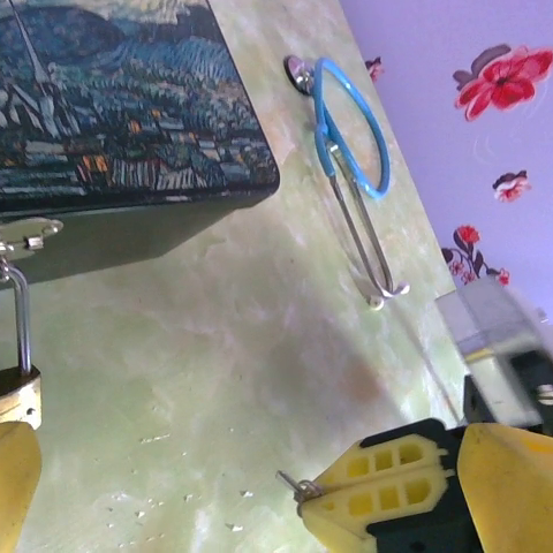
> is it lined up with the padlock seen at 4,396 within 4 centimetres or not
No.
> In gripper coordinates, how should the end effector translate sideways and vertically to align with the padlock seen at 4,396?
8.2 centimetres left, 3.7 centimetres down.
